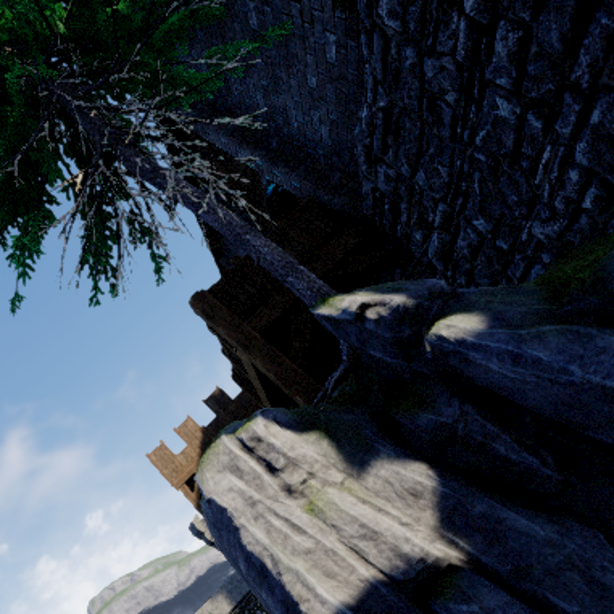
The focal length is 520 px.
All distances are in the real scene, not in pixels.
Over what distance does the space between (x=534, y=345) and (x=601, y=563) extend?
1.21m

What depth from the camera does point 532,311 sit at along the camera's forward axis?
3220 mm

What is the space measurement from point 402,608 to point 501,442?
48.0 inches

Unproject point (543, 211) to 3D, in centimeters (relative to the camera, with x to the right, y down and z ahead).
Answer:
(226, -88, 553)

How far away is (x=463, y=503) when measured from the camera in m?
3.36

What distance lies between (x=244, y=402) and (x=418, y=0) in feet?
73.0

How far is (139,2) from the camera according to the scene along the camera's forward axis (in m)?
5.97

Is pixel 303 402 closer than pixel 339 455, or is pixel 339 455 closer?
pixel 339 455

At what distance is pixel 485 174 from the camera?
5950mm

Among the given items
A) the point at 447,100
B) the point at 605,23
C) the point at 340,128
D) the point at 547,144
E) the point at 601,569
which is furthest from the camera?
the point at 340,128

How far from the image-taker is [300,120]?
29.1 ft

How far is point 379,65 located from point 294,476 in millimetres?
4687

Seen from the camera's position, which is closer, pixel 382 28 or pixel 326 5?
pixel 382 28

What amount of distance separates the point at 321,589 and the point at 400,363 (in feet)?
5.60

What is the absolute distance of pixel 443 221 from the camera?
702 centimetres

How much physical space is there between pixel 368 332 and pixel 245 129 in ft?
24.2

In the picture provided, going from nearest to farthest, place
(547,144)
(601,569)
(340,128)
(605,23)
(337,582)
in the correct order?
(601,569) < (337,582) < (605,23) < (547,144) < (340,128)

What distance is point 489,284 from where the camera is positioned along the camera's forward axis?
694cm

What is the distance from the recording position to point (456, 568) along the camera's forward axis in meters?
3.05

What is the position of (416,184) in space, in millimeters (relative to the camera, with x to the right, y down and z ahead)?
(1341, -1513, 7054)

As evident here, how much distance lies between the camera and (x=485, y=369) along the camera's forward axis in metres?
3.18

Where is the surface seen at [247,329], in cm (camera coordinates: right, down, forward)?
(-96, 38, 794)
